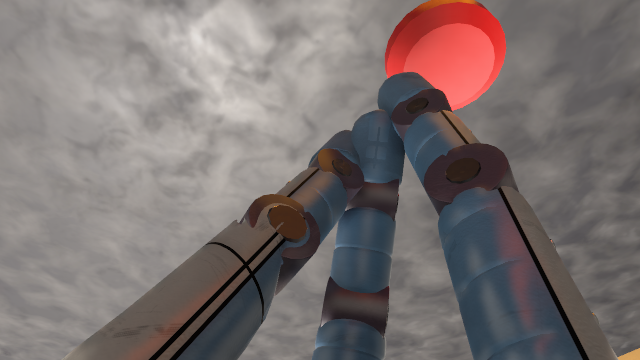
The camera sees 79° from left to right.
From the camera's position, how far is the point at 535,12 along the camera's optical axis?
0.896 feet

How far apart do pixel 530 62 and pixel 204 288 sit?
313 millimetres

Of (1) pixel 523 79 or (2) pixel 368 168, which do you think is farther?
(1) pixel 523 79

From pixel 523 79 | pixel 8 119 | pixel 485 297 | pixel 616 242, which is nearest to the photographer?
pixel 485 297

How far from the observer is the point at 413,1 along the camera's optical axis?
0.27 metres

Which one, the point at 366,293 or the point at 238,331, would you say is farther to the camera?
the point at 366,293

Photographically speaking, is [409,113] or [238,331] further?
[409,113]

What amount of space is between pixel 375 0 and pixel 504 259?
246mm

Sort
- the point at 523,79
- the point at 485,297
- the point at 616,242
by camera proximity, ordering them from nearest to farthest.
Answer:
1. the point at 485,297
2. the point at 523,79
3. the point at 616,242

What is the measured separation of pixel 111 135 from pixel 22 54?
8.4 centimetres

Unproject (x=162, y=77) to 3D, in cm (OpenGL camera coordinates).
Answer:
(-12.3, 8.0, -30.6)

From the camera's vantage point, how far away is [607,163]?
0.36m

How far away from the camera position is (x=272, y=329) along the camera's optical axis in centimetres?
56.6

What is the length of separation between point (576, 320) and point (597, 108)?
0.34m

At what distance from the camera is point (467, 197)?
0.08 meters

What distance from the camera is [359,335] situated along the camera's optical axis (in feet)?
0.33

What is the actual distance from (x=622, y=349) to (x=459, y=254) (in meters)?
0.74

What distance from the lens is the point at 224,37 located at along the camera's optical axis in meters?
0.28

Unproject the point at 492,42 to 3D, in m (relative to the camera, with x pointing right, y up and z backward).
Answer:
(0.067, 0.053, -0.150)

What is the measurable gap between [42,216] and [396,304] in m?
0.43

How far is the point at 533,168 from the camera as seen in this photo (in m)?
0.37

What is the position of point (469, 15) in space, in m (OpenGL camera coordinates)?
(0.056, 0.061, -0.146)

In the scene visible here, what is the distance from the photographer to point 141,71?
0.992 ft
